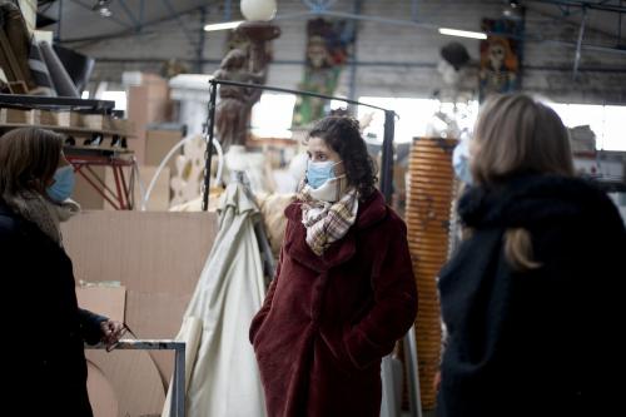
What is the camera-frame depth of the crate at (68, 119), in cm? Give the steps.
Edges: (56, 119), (80, 119)
Real span across the view ≈ 10.7 cm
Apparent span = 80 − 56 = 24 px
Focal length ≈ 920 px
Depth = focal length × real span / apparent span = 920 × 10.7 / 24 = 410.2 cm
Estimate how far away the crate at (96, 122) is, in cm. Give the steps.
Edges: (82, 122), (109, 122)
Real span across the view ≈ 12.9 cm
Apparent span = 109 − 82 = 27 px
Depth = focal length × real span / apparent span = 920 × 12.9 / 27 = 439.6 cm
